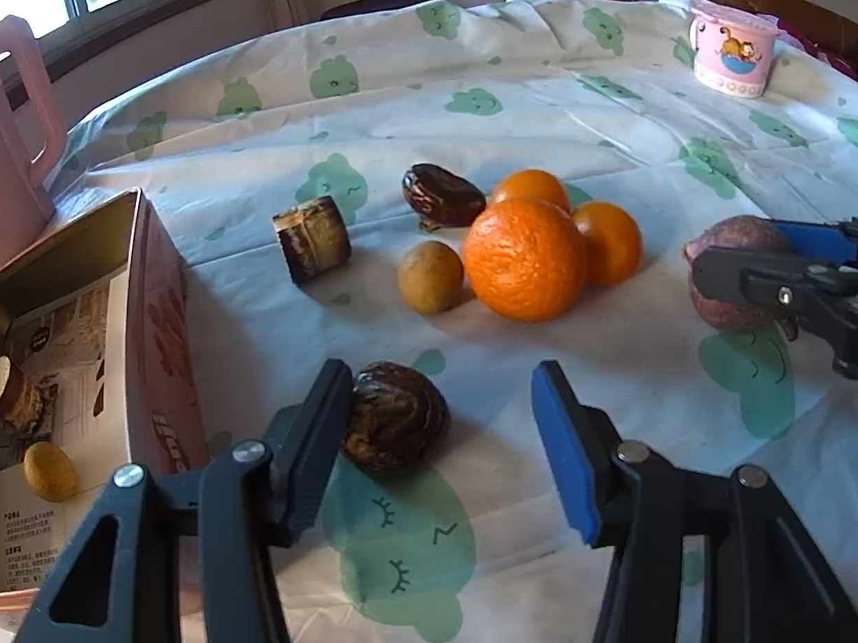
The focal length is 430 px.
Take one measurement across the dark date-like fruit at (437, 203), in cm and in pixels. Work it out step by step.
True span ≈ 3.0 cm
Edges: (426, 227), (453, 173)
Apparent span = √((453 − 426)² + (227 − 173)²) = 60 px
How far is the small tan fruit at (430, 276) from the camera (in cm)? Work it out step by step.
True span ≈ 2.9 cm
Edges: (430, 240), (430, 315)
Apparent span = 315 − 240 = 75 px
Distance = focal length × true span ÷ apparent span = 430 × 2.9 ÷ 75 = 16.6 cm
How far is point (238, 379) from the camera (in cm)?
15.1
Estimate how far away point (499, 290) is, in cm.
14.6
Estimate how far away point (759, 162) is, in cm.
23.7
